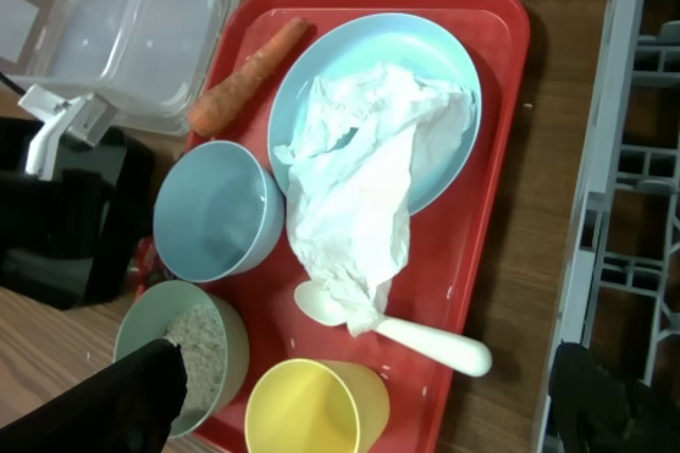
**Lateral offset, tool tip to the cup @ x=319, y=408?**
3.3 centimetres to the left

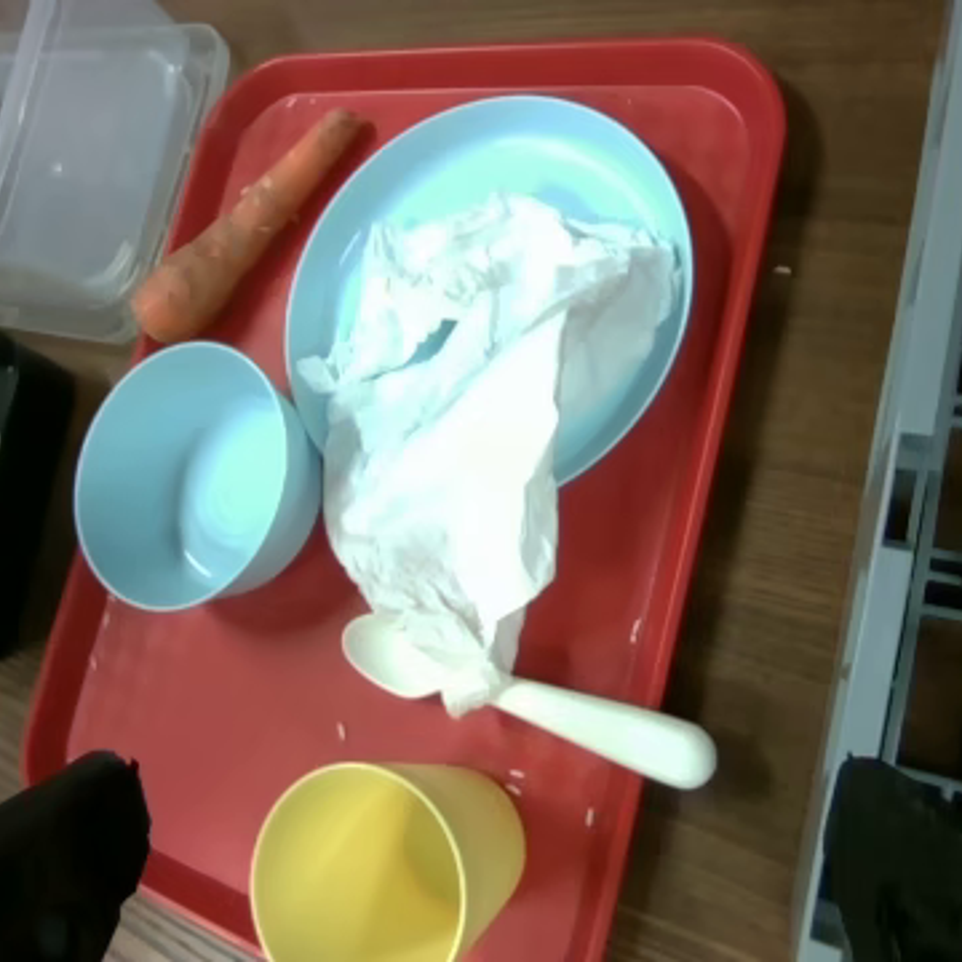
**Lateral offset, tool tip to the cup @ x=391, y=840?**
3.5 centimetres to the left

